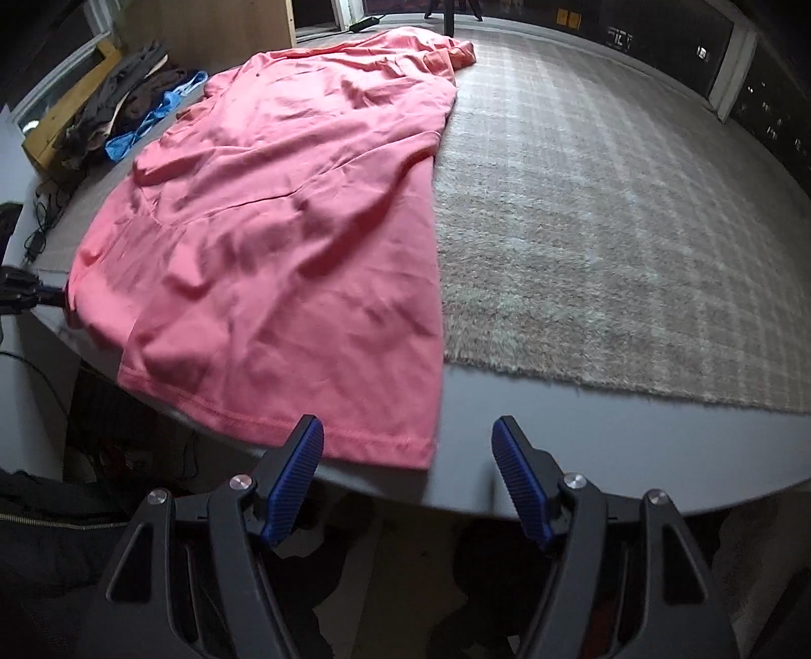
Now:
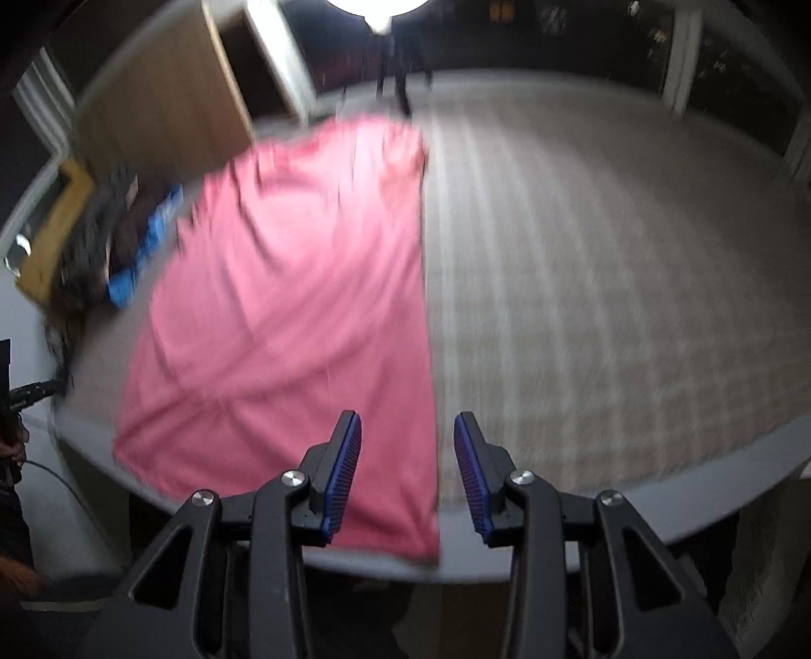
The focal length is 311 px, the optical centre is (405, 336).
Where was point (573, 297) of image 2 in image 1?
[598, 186]
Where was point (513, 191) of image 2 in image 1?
[545, 99]
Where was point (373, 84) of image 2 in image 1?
[421, 14]
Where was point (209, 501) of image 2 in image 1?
on the gripper
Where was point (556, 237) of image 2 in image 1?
[585, 139]
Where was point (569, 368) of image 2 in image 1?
[592, 245]
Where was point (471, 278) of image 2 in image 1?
[487, 143]
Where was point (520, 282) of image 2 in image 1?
[541, 158]
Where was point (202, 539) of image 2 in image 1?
on the gripper
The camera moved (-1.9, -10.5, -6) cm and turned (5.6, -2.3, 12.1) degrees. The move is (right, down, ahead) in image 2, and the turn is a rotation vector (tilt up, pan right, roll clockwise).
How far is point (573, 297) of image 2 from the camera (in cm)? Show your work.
Match in image 1: (598, 186)
Lens distortion: too large to triangulate
Depth ~ 27.7 cm
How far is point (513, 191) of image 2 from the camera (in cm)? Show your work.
Match in image 1: (545, 99)
Lens distortion: too large to triangulate
Depth ~ 34.8 cm
